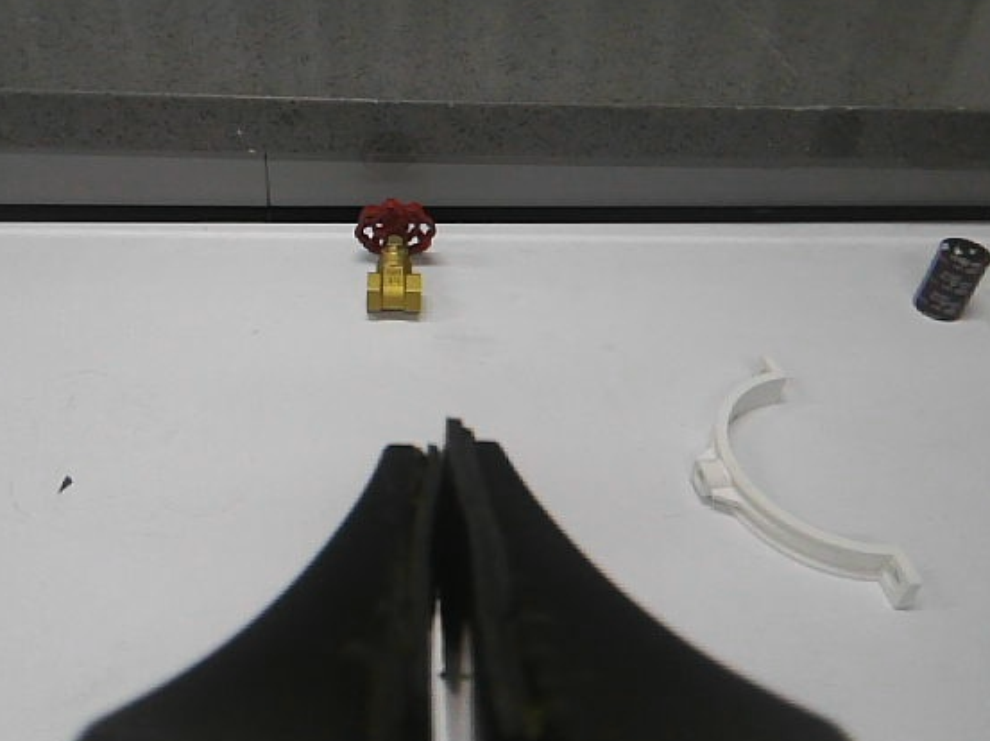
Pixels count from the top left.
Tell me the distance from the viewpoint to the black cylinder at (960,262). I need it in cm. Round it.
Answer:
53 cm
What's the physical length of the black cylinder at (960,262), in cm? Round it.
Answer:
5 cm
